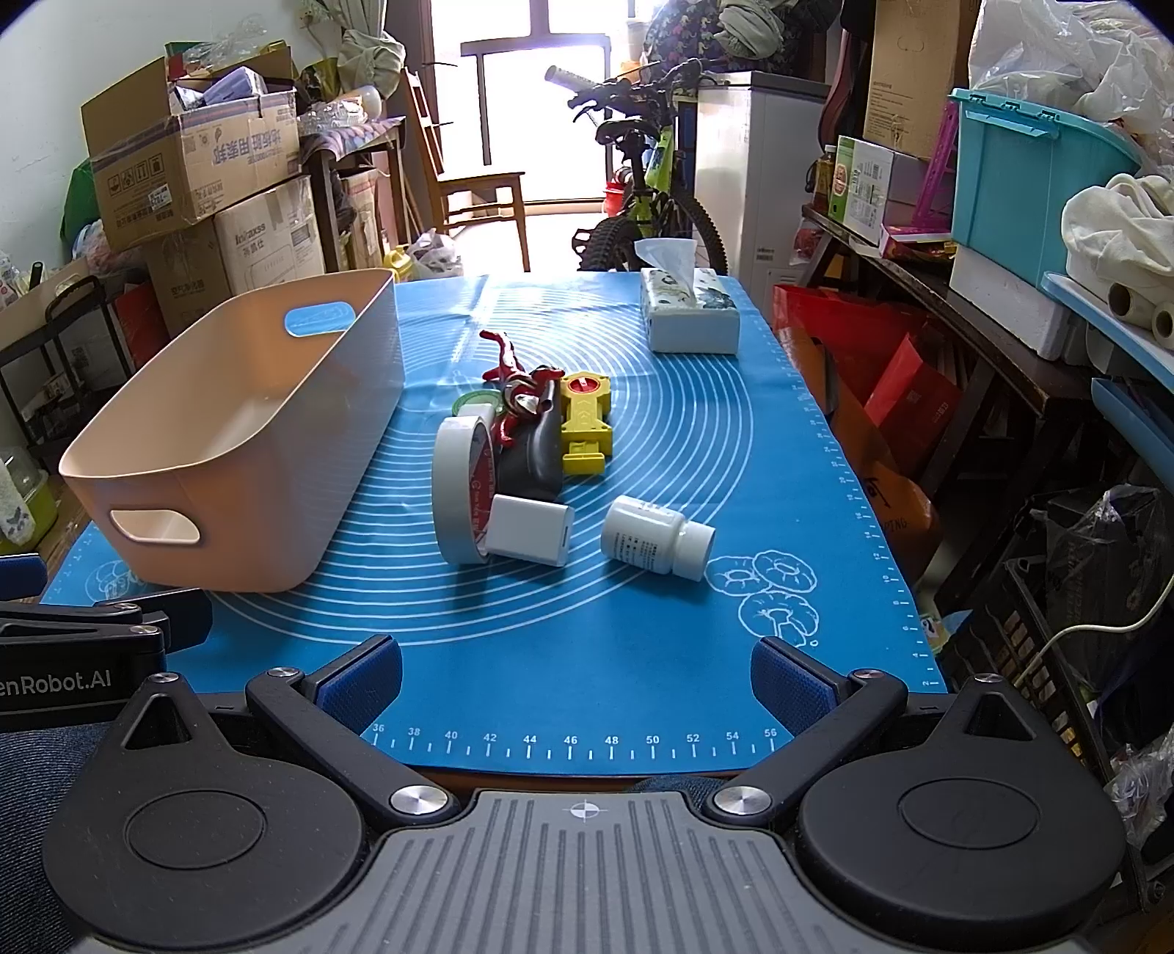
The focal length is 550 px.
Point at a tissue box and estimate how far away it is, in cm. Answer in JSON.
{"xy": [690, 318], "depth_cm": 49.7}
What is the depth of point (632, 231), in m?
0.89
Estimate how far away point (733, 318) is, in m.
0.49
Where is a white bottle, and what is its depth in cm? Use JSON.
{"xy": [657, 538], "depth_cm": 29.8}
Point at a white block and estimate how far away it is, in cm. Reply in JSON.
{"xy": [530, 530], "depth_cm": 30.9}
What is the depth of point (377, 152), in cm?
147.2
